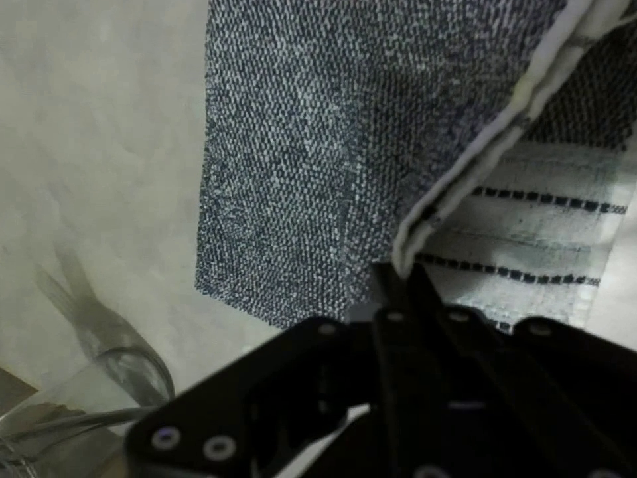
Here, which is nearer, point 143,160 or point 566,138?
point 566,138

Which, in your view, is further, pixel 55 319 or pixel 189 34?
pixel 55 319

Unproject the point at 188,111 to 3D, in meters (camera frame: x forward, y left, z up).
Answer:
(0.318, 0.085, 0.083)

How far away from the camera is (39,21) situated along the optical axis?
0.355 meters

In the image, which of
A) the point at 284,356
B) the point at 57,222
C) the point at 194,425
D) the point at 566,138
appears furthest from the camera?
the point at 57,222

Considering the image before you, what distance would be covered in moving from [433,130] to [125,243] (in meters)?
0.265

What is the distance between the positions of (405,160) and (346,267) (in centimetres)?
6.6

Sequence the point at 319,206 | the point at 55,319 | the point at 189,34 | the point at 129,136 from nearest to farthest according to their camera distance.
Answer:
the point at 319,206, the point at 189,34, the point at 129,136, the point at 55,319

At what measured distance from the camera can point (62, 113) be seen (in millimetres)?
372

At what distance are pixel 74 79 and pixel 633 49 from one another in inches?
13.62

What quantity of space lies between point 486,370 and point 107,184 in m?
0.343

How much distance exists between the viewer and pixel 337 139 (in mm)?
248

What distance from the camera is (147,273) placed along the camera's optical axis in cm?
38.1

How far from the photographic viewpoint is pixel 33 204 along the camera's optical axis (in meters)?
0.421

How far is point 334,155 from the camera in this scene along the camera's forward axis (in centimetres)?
25.2

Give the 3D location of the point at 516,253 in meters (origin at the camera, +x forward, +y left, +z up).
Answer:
(0.227, -0.092, -0.007)

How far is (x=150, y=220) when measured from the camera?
1.186 ft

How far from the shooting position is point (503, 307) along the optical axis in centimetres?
23.5

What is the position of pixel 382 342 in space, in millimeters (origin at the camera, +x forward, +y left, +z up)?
(112, -15, -24)

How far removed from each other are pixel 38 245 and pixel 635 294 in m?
0.452

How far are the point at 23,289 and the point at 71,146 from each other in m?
0.177

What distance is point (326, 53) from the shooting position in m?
0.237

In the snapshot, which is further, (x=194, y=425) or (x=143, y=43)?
(x=143, y=43)
